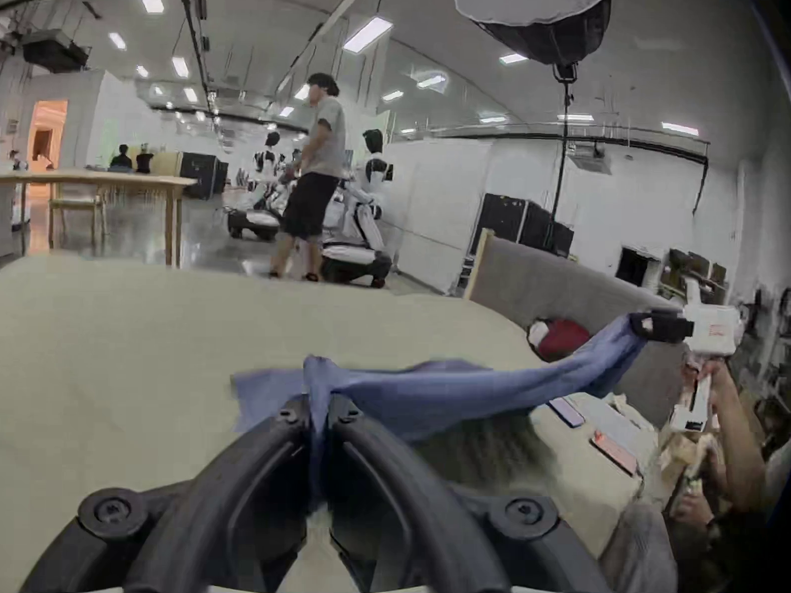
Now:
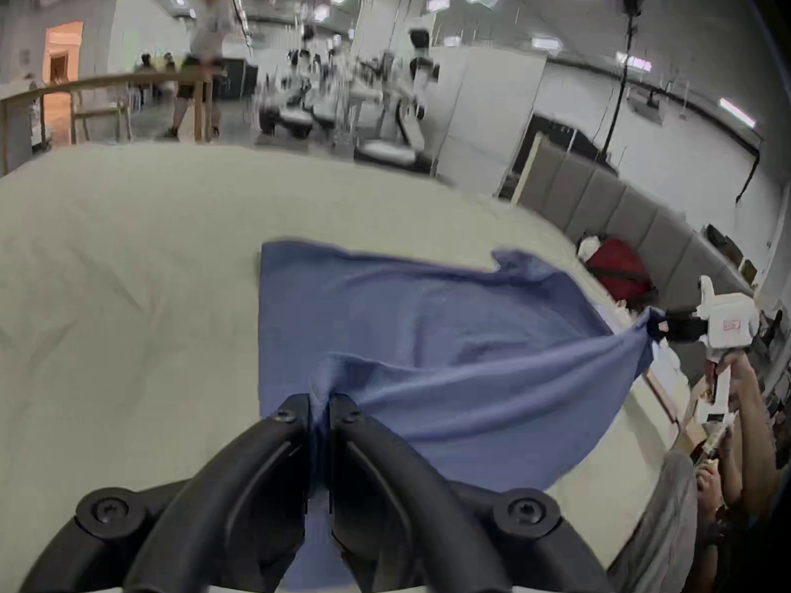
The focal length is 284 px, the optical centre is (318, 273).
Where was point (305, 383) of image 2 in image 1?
hidden
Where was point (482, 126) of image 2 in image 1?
[436, 218]
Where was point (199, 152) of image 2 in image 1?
[171, 277]
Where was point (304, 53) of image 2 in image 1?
[269, 156]
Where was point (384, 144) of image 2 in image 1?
[345, 246]
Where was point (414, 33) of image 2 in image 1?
[368, 135]
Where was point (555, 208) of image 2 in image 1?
[505, 297]
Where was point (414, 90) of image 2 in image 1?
[371, 192]
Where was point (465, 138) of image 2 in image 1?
[421, 230]
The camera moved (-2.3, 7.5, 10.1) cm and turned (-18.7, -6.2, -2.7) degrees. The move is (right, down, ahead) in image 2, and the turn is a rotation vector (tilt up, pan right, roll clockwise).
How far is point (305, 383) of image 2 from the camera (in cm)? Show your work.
In image 1: hidden, so can't triangulate
Depth ≈ 22.3 cm
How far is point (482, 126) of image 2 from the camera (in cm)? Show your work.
In image 1: (436, 218)
Lens distortion: too large to triangulate
Depth ≈ 239.8 cm
